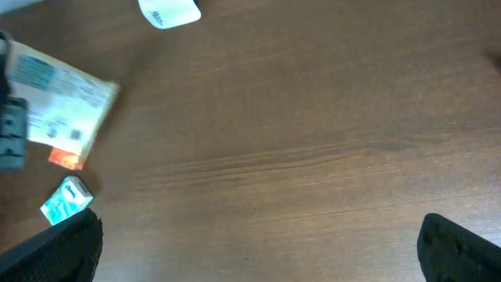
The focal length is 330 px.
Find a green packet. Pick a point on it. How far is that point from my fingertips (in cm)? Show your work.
Where the fingertips would meet: at (257, 230), depth ≈ 9.5 cm
Green packet: at (71, 199), depth ≈ 54.6 cm
Ahead = object depth − fingertip depth = 54.6 − 9.5 = 45.1 cm
Right of the fingertips ≈ -30.9 cm
Down from the fingertips ≈ 11.6 cm
Straight-line distance = √(ahead² + right² + down²) = √(45.1² + (-30.9)² + 11.6²) = 55.9 cm
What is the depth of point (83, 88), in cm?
50.4
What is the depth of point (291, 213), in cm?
48.5
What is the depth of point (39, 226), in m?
0.584
